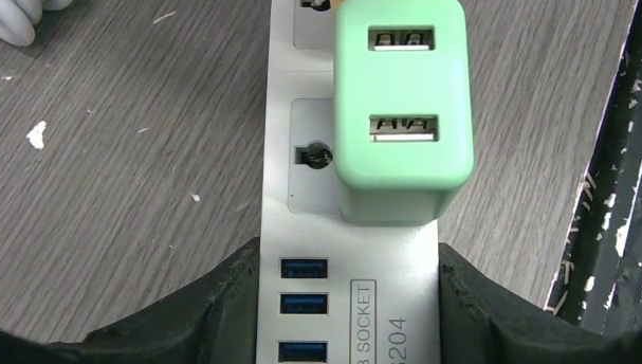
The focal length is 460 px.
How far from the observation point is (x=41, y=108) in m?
0.18

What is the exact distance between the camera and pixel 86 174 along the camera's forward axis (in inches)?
6.60

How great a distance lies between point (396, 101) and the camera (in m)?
0.08

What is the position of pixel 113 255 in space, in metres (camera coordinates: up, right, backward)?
(-0.025, -0.070, -0.159)

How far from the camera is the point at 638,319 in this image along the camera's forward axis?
0.487 feet

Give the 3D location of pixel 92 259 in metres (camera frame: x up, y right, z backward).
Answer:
(-0.026, -0.077, -0.158)

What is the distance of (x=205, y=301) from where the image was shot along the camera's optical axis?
0.309 ft

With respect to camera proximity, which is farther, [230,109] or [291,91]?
[230,109]

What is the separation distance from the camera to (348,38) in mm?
86

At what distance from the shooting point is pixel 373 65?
8.4 cm

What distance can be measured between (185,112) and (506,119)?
0.400 feet

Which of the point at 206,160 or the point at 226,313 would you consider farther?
the point at 206,160

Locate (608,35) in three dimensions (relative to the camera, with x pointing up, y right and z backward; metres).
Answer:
(0.062, 0.121, -0.185)

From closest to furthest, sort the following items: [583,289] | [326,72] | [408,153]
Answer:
1. [408,153]
2. [326,72]
3. [583,289]

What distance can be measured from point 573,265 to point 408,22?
4.65 inches

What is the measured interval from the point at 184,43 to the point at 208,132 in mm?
40

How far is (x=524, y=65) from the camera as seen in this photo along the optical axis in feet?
0.59

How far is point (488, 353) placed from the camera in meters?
0.08

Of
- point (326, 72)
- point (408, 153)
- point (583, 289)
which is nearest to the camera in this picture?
point (408, 153)

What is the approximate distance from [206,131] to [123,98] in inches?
1.35

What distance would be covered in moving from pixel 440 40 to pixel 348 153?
0.091 ft

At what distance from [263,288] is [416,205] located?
0.05m

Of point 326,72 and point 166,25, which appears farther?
point 166,25
